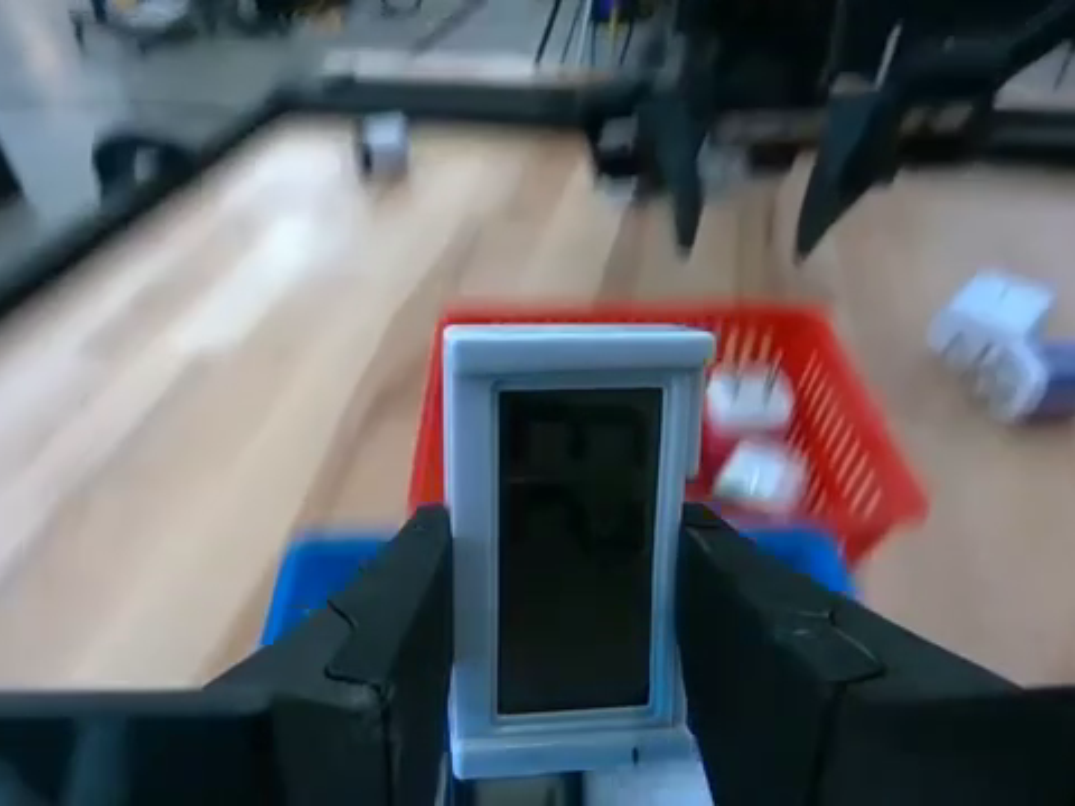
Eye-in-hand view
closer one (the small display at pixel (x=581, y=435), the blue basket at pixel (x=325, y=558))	the small display
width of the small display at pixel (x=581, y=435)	0.021 m
